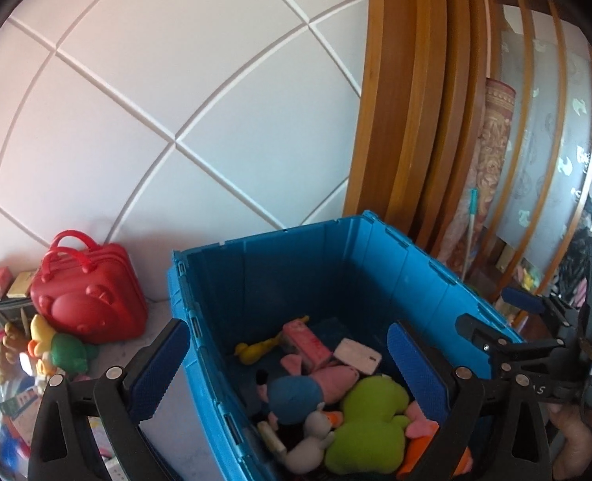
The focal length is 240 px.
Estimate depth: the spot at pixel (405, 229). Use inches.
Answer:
27.9
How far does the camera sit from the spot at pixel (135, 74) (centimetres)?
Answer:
33.9
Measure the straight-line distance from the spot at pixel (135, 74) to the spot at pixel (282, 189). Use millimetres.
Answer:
483
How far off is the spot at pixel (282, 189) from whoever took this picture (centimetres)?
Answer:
64.4
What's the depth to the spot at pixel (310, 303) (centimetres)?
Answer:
57.3
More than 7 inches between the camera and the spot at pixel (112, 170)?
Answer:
Yes.
